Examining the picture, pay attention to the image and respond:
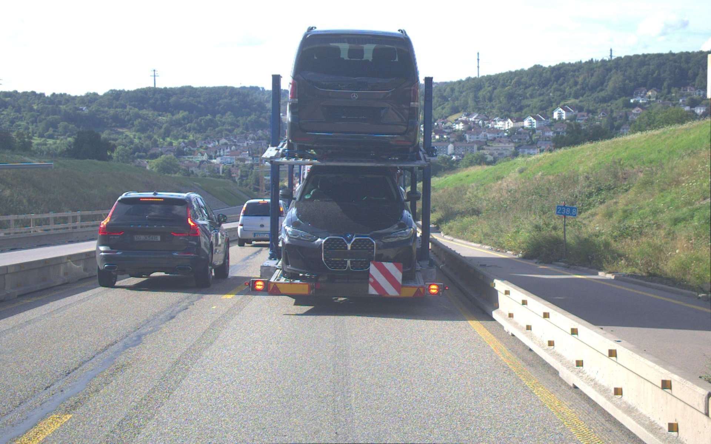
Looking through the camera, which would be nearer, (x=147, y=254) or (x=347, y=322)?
(x=347, y=322)

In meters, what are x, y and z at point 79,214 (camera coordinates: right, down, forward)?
(-12.76, -0.13, 59.28)

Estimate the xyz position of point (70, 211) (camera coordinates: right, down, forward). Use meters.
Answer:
(-12.59, -0.26, 56.57)

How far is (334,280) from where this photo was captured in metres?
18.1

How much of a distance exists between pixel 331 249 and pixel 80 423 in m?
8.11

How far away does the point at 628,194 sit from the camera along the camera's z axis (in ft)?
171

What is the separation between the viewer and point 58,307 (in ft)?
56.9

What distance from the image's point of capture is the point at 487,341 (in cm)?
1360

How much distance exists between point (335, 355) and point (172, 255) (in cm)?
843

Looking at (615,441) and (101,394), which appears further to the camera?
(101,394)

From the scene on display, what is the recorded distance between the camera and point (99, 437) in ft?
26.3

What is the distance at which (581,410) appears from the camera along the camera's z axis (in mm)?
9316

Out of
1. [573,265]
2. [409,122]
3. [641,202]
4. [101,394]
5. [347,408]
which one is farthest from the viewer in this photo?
[641,202]

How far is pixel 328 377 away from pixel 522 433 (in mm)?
2710

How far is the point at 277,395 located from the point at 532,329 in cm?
466

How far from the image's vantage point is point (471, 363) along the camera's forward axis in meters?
11.9

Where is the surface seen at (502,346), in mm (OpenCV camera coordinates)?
(1564, 1344, 13303)

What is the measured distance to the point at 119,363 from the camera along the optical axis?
11491 millimetres

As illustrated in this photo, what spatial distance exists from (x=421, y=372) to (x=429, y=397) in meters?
1.53

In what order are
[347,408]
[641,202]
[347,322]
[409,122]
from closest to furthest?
[347,408] → [347,322] → [409,122] → [641,202]

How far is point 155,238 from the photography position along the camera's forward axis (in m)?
20.2

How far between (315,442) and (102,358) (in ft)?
14.8

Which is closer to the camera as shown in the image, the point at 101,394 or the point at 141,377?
the point at 101,394
